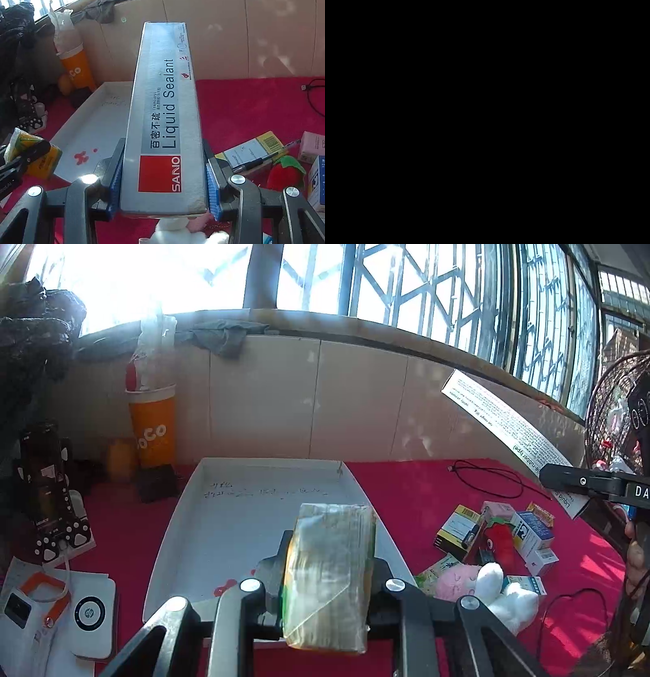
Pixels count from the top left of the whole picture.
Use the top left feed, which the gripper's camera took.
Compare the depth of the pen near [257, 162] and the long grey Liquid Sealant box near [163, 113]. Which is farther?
pen
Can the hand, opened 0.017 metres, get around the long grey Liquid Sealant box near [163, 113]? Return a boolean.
False
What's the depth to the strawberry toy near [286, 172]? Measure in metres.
0.201
